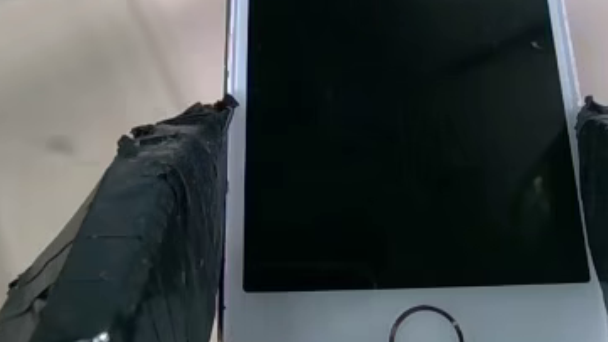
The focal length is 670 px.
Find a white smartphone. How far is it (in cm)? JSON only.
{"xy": [406, 273], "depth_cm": 9.4}
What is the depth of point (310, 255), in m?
0.094
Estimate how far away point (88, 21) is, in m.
0.201
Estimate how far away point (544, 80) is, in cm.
10.6
